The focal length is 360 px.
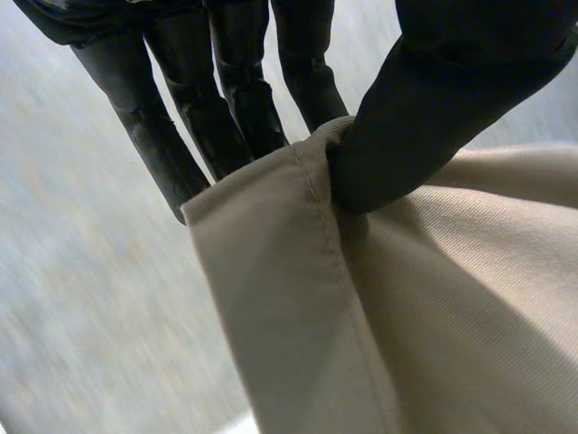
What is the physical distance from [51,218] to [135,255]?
163mm

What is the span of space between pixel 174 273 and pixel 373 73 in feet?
2.119

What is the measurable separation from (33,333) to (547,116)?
1.313 meters

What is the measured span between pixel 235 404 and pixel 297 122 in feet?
2.000

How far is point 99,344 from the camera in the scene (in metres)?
0.658

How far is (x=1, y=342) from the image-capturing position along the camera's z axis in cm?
62.0

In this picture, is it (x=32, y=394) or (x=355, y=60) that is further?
(x=355, y=60)

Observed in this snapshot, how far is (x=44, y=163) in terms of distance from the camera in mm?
656

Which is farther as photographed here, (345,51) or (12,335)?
(345,51)

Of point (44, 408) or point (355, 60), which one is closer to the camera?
point (44, 408)

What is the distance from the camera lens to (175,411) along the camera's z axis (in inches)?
26.83

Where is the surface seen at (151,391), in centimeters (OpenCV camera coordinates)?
(-26.5, 32.8, 67.4)

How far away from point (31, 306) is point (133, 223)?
8.91 inches

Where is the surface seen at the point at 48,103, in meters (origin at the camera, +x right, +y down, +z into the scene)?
(-0.457, -0.220, 0.664)

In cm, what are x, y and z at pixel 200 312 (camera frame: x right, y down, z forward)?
(-17.8, 18.5, 70.8)

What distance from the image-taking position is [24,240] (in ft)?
2.097

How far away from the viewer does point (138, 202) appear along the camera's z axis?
69.3 cm

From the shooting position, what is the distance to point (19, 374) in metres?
0.623

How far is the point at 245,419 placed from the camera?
0.708 m

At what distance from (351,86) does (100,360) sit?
783mm

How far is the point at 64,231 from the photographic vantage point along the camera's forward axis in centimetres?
65.7
